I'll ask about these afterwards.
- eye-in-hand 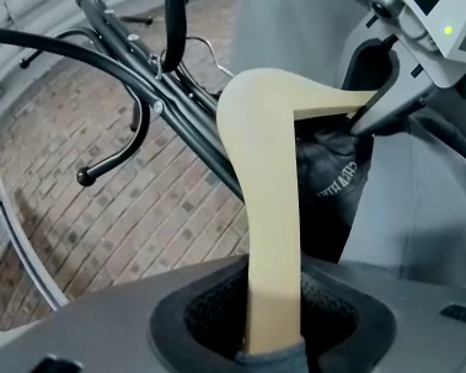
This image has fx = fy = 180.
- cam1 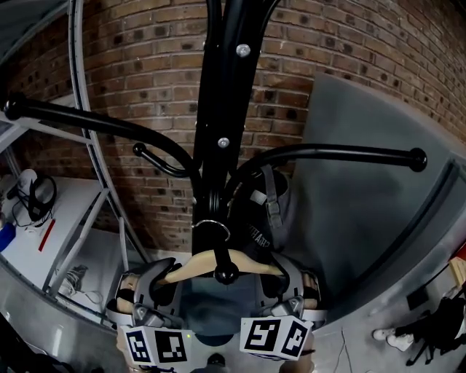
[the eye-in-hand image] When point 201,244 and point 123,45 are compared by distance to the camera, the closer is point 123,45.
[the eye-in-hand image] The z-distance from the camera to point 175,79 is 15.1 centimetres.
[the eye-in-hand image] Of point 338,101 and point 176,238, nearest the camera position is point 338,101.
